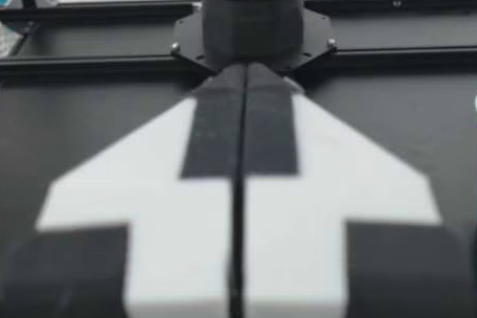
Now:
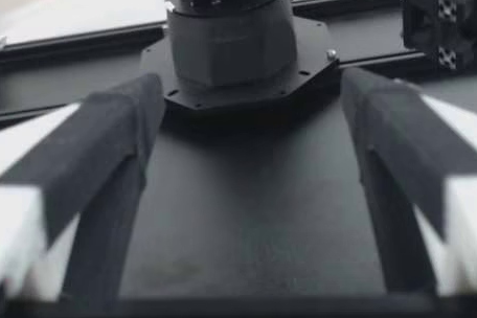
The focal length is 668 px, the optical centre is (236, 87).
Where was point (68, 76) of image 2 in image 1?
[111, 35]
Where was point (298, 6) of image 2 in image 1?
[309, 0]
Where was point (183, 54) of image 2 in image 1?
[212, 28]
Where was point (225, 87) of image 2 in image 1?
[242, 58]
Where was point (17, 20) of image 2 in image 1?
out of view
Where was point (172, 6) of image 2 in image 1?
out of view
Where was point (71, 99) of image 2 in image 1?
[113, 54]
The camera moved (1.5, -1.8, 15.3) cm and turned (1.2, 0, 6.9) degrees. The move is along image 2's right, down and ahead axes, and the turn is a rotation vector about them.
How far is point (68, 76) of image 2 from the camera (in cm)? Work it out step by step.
Match in image 1: (111, 35)
Lens distortion: small
Corrected for the turn = (111, 35) rotated by (-1.2, 0, -6.9) degrees = (107, 64)
Disparity in x = 107 - 68 = 39 px
Pixels from centre = 107 - 236 = -129 px
Depth = (focal length * move right - pixels from centre * move ahead) / disparity = (668 * 1.5 - (-129) * 15.3) / 39 = (1002 - (-1973.7)) / 39 = 2975.7 / 39 = 76.3 cm
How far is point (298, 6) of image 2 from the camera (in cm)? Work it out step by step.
Match in image 1: (309, 0)
Lens distortion: small
Corrected for the turn = (309, 0) rotated by (-1.2, 0, -6.9) degrees = (299, 6)
Disparity in x = 299 - 298 = 1 px, too small to triangulate
Estimated depth ~ 82.2 cm
